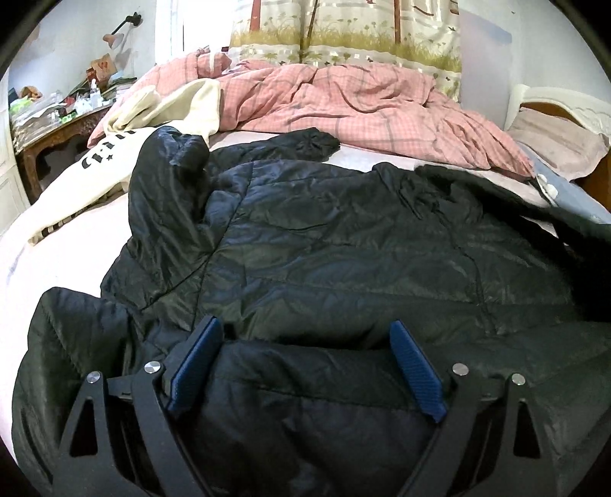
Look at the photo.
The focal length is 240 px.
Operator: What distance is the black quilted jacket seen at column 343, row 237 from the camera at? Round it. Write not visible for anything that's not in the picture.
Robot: About 18 cm.
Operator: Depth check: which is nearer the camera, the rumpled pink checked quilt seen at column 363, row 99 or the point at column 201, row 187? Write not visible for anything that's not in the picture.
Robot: The point at column 201, row 187.
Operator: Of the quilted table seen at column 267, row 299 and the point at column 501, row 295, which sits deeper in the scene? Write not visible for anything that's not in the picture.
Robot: not visible
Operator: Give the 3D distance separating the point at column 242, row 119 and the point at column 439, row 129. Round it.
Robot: About 51 cm.
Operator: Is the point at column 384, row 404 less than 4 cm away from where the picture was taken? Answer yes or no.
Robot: No.
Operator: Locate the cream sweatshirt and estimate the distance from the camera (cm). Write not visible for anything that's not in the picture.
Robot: column 114, row 152, 30 cm
